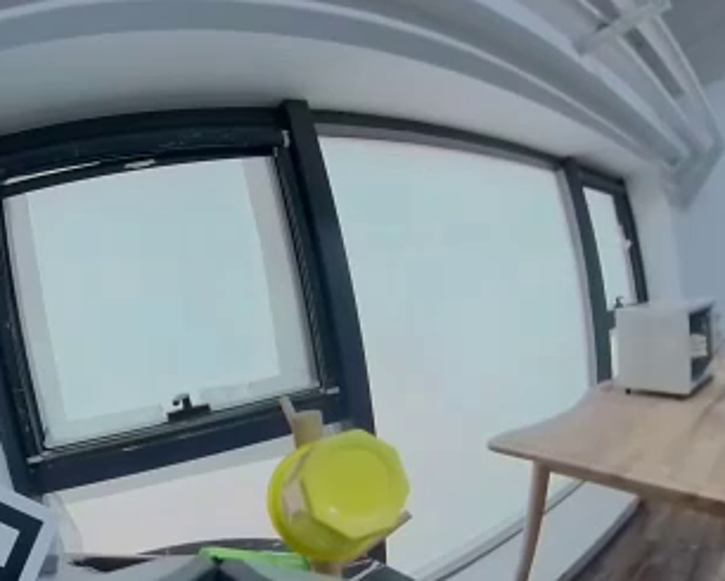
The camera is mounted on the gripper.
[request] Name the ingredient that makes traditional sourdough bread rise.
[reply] A sourdough starter (wild yeast).
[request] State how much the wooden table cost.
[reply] Can't tell from the photo.
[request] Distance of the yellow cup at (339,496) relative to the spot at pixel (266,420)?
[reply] 82.0 cm
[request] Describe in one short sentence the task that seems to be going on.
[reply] A gripper seems to be holding up or moving a yellow cup-like object.
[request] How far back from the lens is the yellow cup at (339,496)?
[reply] 13.5 cm
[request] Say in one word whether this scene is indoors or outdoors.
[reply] Indoors
